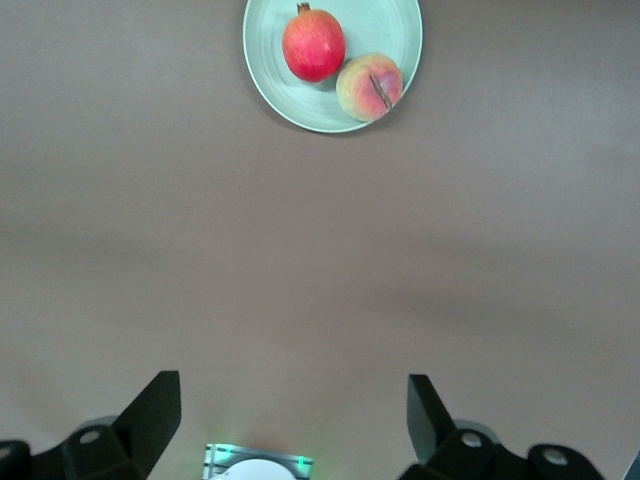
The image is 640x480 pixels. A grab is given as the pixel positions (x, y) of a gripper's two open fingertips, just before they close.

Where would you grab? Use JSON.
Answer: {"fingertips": [[343, 60], [391, 114]]}

